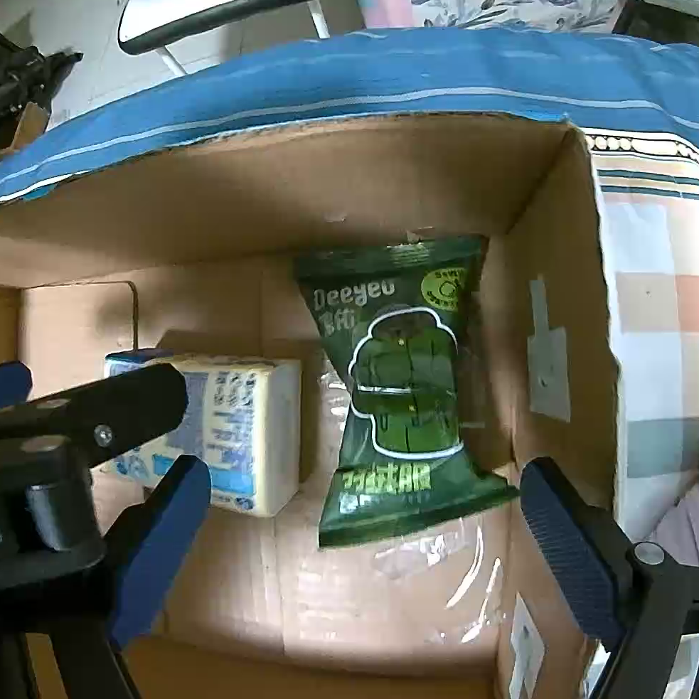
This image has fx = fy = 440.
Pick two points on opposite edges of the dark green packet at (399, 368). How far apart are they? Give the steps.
Physical size ≈ 11.7 cm
Edges: (386, 245), (418, 532)
Size in pixels = √((418 − 386)² + (532 − 245)²) = 289 px
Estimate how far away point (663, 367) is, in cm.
17.9
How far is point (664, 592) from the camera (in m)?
0.05
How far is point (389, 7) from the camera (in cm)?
65.6
